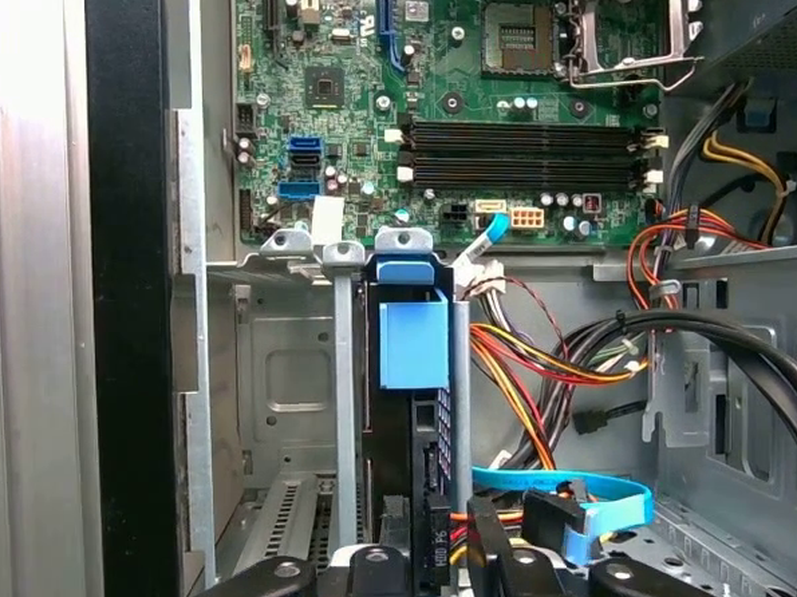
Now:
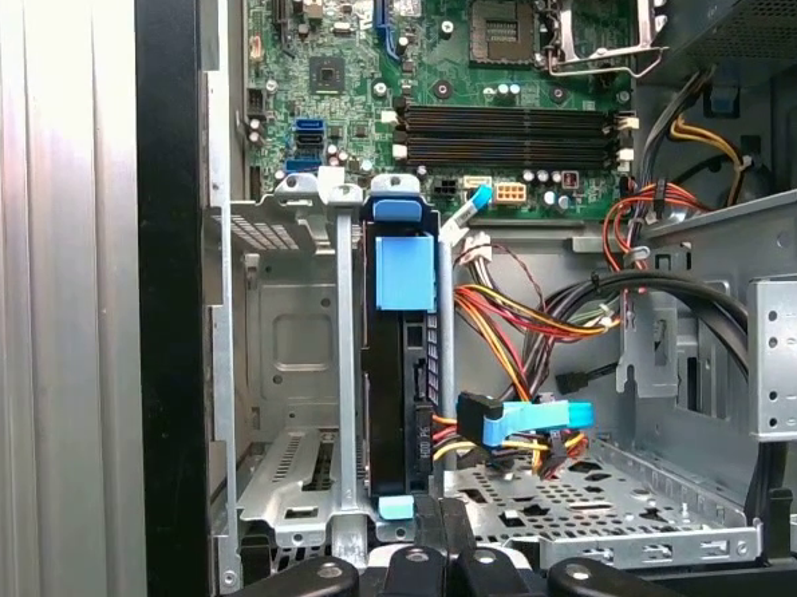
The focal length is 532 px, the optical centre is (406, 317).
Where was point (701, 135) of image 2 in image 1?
[738, 157]
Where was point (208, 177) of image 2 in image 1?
[179, 238]
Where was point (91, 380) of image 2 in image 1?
[69, 422]
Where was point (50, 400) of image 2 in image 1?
[23, 444]
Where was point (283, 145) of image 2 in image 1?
[276, 165]
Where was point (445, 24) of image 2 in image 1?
[455, 30]
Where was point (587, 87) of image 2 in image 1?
[611, 100]
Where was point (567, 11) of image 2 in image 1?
[590, 15]
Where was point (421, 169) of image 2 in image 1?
[428, 192]
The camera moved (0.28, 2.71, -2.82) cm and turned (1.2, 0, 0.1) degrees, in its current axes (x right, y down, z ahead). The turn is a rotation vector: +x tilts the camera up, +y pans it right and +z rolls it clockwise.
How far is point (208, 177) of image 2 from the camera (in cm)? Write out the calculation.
In image 1: (179, 238)
Lens distortion: small
Corrected for the turn = (179, 238) rotated by (-1.2, 0, -0.1) degrees = (180, 250)
Shift in y = 250 - 177 = 73 px
Pixels from centre = 250 - 317 = -67 px
Depth = (focal length * move down - pixels from centre * move ahead) / shift = (532 * 2.71 - (-67) * (-2.82)) / 73 = (1441.72 - 188.94) / 73 = 1252.78 / 73 = 17.2 cm
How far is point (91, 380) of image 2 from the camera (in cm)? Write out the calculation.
In image 1: (69, 422)
Lens distortion: small
Corrected for the turn = (69, 422) rotated by (-1.2, 0, -0.1) degrees = (68, 434)
Shift in y = 434 - 380 = 54 px
Pixels from centre = 434 - 317 = 117 px
Depth = (focal length * move down - pixels from centre * move ahead) / shift = (532 * 2.71 - 117 * (-2.82)) / 54 = (1441.72 - (-329.94)) / 54 = 1771.66 / 54 = 32.8 cm
